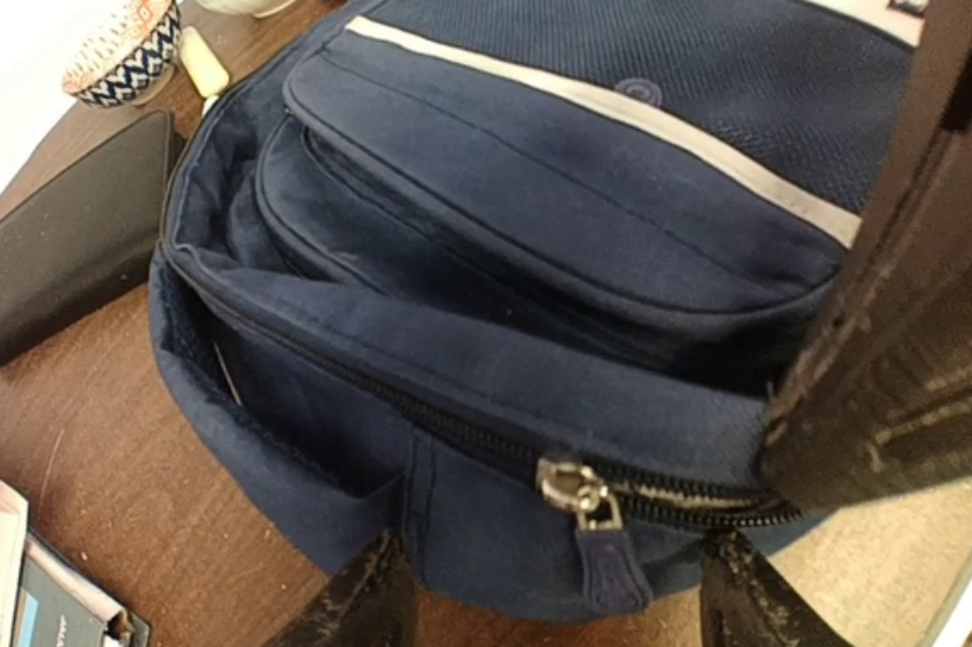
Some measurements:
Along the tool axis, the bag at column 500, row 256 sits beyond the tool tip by 5.9 cm.
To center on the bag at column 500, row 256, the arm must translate left.
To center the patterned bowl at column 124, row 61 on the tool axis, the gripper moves 30.2 cm to the left and 9.2 cm up.
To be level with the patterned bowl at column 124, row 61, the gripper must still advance 26.9 cm.
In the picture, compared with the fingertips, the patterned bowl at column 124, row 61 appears higher.
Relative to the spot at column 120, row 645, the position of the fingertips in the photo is higher.
